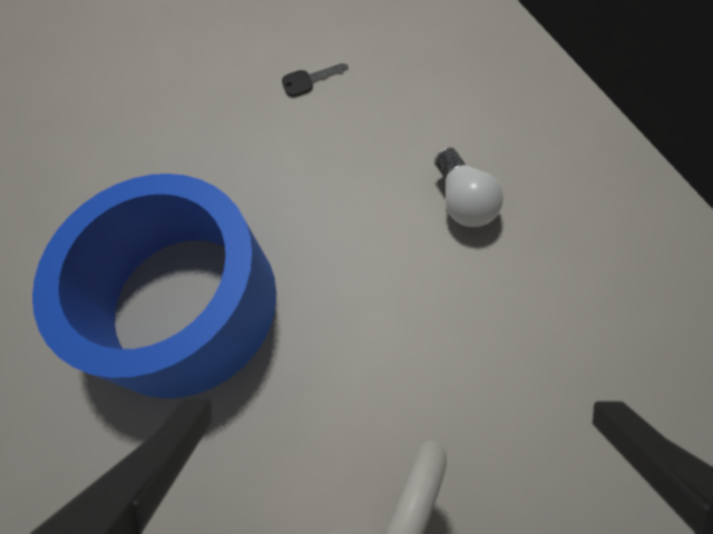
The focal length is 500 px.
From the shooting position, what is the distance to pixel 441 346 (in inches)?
9.61

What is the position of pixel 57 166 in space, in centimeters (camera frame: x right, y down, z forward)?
(-18.8, -6.3, 31.2)

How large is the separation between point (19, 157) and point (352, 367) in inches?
10.07

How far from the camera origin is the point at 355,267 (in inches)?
10.46

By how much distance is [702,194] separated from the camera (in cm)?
56.1

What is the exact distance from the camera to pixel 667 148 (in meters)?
0.579

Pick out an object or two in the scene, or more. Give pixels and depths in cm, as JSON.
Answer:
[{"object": "key", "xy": [306, 80], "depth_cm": 32.1}, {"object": "bulb", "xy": [468, 190], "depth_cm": 24.7}]

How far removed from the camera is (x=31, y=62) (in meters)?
0.354

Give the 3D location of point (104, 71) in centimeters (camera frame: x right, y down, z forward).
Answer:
(-17.5, -13.5, 34.4)

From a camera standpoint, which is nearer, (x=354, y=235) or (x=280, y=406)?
(x=280, y=406)

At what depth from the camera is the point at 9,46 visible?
363 mm

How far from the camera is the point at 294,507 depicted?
22.0 cm

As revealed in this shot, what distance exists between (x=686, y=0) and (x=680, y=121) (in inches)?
4.89

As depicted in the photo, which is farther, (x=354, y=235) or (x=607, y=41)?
(x=607, y=41)

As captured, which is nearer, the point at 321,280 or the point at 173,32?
the point at 321,280

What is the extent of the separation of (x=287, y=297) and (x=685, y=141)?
0.520 metres

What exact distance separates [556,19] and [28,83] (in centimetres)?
62.0

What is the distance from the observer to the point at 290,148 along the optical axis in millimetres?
303
